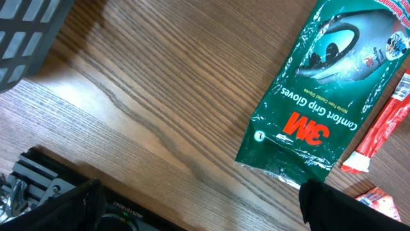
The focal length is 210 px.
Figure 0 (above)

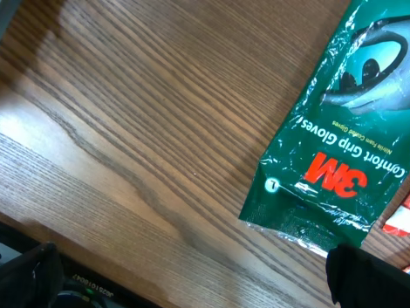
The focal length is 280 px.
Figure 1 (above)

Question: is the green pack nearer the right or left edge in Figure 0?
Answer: Right

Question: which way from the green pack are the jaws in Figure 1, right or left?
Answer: Left

